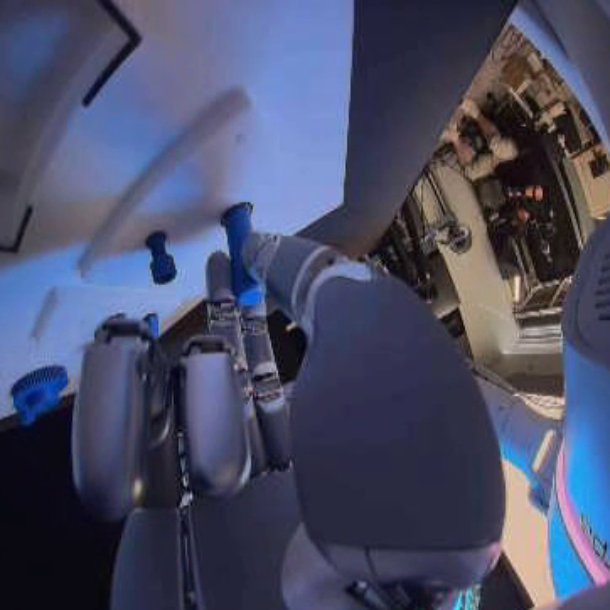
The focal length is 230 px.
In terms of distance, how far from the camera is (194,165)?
88 millimetres

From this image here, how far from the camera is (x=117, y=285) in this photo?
0.11 metres

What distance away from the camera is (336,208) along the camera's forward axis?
24.1 centimetres

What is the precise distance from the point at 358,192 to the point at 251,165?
152mm

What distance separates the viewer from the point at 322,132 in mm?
123

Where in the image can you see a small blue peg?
(241,251)

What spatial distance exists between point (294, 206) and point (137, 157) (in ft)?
0.43

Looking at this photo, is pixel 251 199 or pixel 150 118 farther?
pixel 251 199

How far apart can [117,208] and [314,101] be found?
0.334ft

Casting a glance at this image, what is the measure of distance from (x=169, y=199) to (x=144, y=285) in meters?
0.07

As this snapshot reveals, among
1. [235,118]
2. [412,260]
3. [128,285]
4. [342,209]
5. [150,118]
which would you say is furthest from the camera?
[412,260]

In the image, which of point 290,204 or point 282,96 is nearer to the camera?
point 282,96

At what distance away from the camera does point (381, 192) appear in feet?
0.89

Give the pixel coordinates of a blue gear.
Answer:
(39, 393)

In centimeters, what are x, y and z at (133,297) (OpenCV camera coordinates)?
(-12.5, -0.8, 13.8)

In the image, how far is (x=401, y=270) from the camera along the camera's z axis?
0.57 metres

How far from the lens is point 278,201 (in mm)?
163

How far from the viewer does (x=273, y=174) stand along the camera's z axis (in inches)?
5.25

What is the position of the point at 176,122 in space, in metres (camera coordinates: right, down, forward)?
(-0.048, -0.057, 0.068)
